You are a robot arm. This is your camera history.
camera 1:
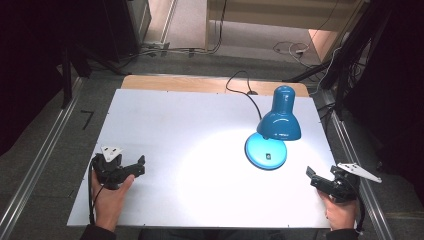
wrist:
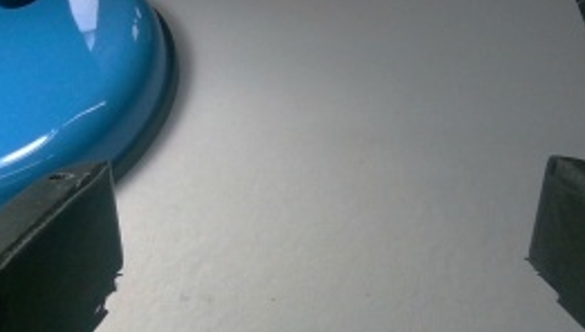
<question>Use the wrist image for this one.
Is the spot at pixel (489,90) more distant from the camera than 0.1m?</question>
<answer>Yes</answer>
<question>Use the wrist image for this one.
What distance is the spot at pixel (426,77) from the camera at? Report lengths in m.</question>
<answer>0.191m</answer>
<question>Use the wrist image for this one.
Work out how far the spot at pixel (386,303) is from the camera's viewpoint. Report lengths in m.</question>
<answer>0.139m</answer>
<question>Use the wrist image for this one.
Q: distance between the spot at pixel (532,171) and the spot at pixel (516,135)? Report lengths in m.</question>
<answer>0.016m</answer>
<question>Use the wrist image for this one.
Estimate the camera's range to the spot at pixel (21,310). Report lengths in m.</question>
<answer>0.065m</answer>
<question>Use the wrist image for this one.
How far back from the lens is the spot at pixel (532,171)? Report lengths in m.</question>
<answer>0.162m</answer>
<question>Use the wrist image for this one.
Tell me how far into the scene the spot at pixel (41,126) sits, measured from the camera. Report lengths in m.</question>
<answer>0.163m</answer>
